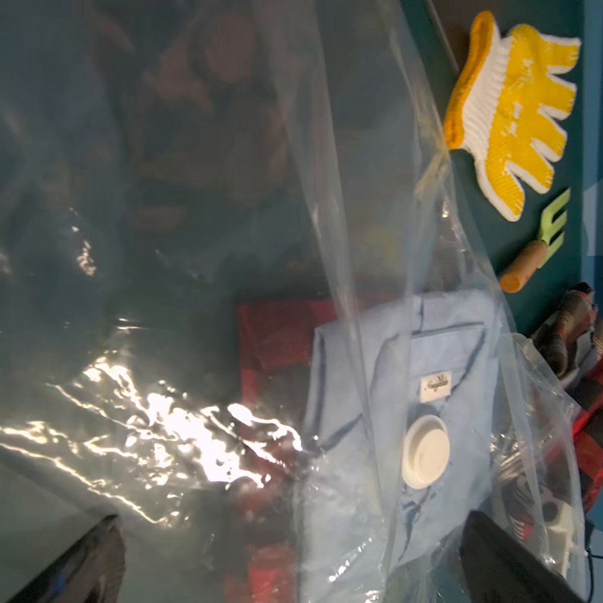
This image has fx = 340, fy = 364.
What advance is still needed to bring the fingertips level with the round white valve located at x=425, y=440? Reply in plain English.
Roughly 105 mm.

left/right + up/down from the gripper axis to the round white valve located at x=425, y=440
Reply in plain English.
It's 88 mm right and 88 mm down.

